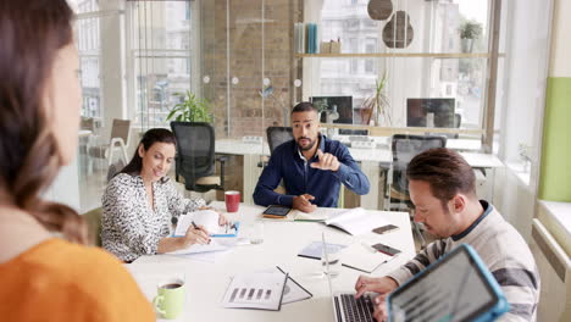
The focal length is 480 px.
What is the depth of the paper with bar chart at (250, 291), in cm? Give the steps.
Opposite edges: (226, 288), (284, 292)
True size ≈ 19.5 cm
Apparent size = √((284 - 226)² + (292 - 288)²) = 58 px
Distance = focal length × true size / apparent size = 480 × 19.5 / 58 = 161.4 cm
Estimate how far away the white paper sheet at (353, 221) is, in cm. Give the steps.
Opposite edges: (324, 221), (390, 223)
True size ≈ 33.3 cm
Apparent size = √((390 - 324)² + (223 - 221)²) = 66 px
Distance = focal length × true size / apparent size = 480 × 33.3 / 66 = 242.2 cm
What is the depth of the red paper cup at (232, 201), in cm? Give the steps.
Opposite edges: (232, 190), (232, 212)
True size ≈ 12.3 cm
Apparent size = 212 - 190 = 22 px
Distance = focal length × true size / apparent size = 480 × 12.3 / 22 = 268.4 cm
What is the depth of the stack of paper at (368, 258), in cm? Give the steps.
Opposite edges: (339, 260), (391, 257)
True size ≈ 21.6 cm
Apparent size = √((391 - 339)² + (260 - 257)²) = 52 px
Distance = focal length × true size / apparent size = 480 × 21.6 / 52 = 199.4 cm
